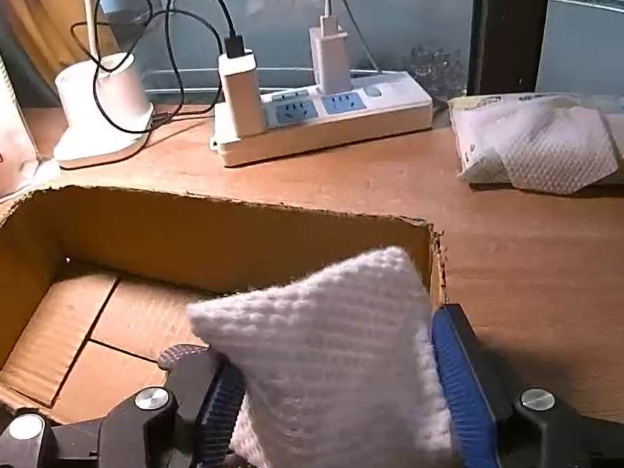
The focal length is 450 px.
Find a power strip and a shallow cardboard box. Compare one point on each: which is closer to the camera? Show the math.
Power strip: pixel (384, 104), depth ≈ 37.9 cm
Shallow cardboard box: pixel (71, 303), depth ≈ 24.9 cm
Comparison: 24.9 < 37.9
Closer: shallow cardboard box
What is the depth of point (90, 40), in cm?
37.8
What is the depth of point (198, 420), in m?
0.071
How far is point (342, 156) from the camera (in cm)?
36.9
